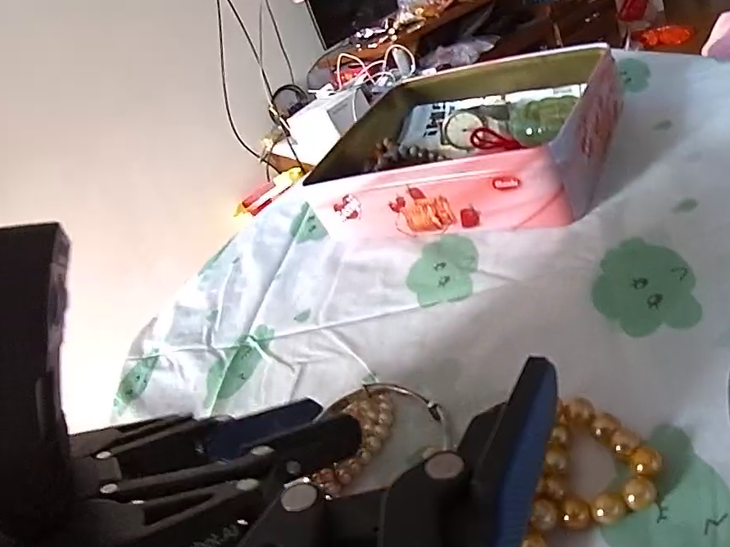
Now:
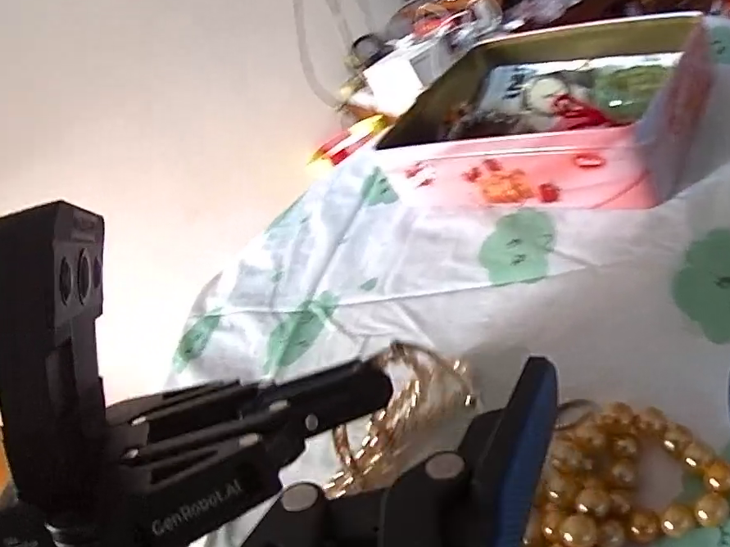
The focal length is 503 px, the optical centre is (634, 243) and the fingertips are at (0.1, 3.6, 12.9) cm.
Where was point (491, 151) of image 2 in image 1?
[414, 180]
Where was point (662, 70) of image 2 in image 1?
[573, 99]
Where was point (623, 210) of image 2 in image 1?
[541, 228]
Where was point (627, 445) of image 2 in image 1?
[559, 434]
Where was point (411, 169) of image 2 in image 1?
[339, 203]
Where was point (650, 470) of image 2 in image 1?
[580, 457]
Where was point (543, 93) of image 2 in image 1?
[461, 127]
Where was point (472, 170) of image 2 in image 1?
[397, 200]
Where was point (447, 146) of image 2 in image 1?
[373, 178]
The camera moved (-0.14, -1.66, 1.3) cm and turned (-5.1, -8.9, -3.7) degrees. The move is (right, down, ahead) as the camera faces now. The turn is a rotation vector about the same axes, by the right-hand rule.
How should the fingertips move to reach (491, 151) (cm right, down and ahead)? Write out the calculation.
In image 1: (414, 180)
Lens distortion: too large to triangulate
Depth by eye ≈ 26.3 cm
Right of the camera ≈ -7.8 cm
Down from the camera ≈ -5.0 cm
From the fingertips = (right, down, depth) − fingertips = (-7.8, -5.0, 26.3) − (0.1, 3.6, 12.9) = (-7.9, -8.6, 13.4) cm
Between the fingers? no
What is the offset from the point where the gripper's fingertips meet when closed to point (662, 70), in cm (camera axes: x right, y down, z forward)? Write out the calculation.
In image 1: (573, 99)
Lens distortion: too large to triangulate
Depth by eye ≈ 31.8 cm
Right of the camera ≈ 1.9 cm
Down from the camera ≈ -11.5 cm
From the fingertips = (right, down, depth) − fingertips = (1.9, -11.5, 31.8) − (0.1, 3.6, 12.9) = (1.8, -15.1, 18.9) cm
Between the fingers? no
